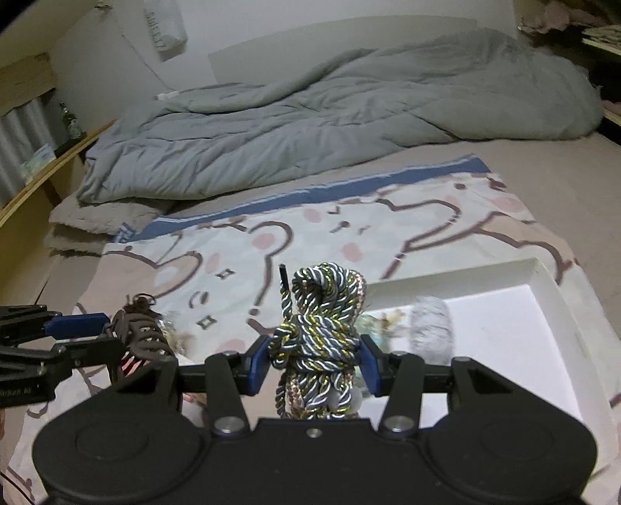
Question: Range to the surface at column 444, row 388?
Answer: 8.8cm.

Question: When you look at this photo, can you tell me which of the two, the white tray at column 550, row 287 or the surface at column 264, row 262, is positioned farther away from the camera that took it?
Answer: The surface at column 264, row 262.

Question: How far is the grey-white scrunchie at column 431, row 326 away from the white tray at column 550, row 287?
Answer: 17.1cm.

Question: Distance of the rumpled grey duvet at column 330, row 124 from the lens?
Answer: 69.9cm.

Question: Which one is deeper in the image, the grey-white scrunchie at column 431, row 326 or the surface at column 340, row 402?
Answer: The grey-white scrunchie at column 431, row 326.

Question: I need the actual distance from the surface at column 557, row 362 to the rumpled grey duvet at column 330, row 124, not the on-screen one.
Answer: 71.8cm.

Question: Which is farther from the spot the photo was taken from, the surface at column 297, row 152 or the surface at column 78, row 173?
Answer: The surface at column 78, row 173.

